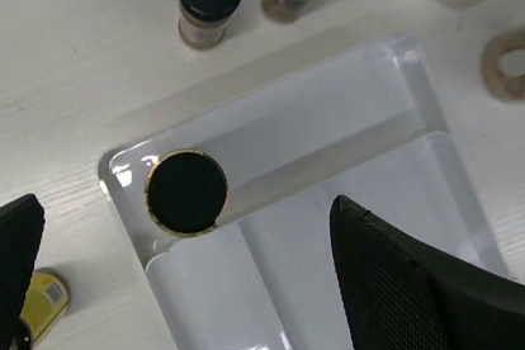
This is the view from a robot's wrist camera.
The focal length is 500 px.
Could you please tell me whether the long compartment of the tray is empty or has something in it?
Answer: It has a round, black-topped object with a gold rim at one end.
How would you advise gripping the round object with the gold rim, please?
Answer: Gently, by opposite sides of its rim.
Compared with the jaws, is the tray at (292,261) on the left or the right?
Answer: Right.
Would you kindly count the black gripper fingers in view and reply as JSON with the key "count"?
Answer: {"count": 2}
